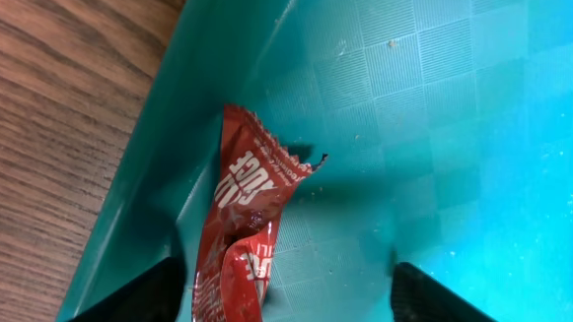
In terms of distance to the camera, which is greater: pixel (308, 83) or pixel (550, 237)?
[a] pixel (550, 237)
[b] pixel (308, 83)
a
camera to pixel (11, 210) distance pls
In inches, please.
3 in
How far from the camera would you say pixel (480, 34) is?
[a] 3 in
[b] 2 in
a
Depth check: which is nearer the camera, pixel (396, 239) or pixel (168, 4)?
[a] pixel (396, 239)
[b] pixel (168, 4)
b
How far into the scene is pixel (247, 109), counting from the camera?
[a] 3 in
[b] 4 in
a
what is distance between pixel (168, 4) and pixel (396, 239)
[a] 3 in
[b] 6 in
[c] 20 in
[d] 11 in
a
